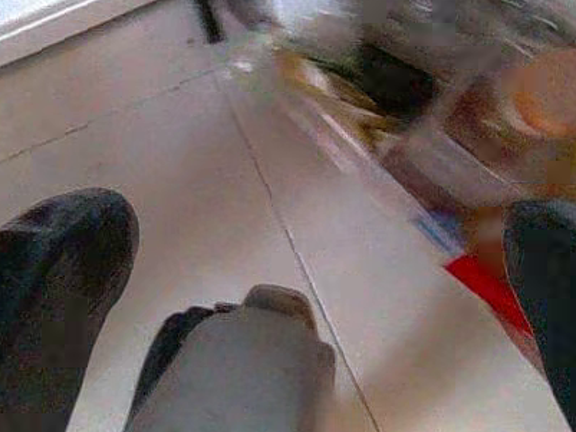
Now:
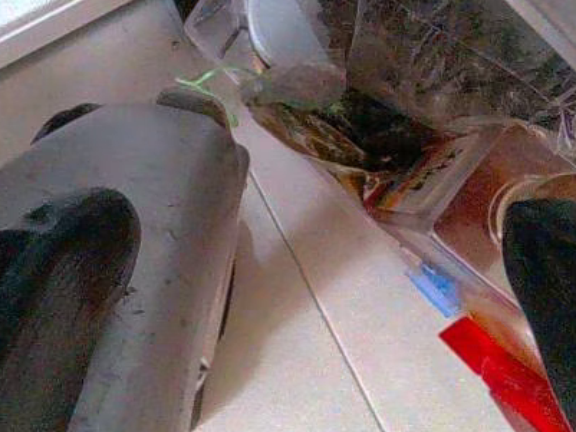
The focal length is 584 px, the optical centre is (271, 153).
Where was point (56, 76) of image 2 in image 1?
[80, 67]
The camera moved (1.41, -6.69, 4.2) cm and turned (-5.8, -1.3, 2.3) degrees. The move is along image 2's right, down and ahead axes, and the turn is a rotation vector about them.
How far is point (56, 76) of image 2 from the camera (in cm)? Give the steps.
In image 1: (80, 67)
Lens distortion: small
Without the rotation = (80, 67) rotated by (5.8, 1.3, -2.3) degrees = (86, 14)
Shift in y = 14 − 76 = -62 px
Pixels from centre = 14 − 153 = -139 px
Depth = (focal length × move down − pixels from centre × move ahead) ÷ shift = (584 × (-6.69) − (-139) × 4.2) ÷ (-62) = (-3906.96 − (-583.8)) ÷ (-62) = -3323.16 ÷ (-62) = 53.6 cm
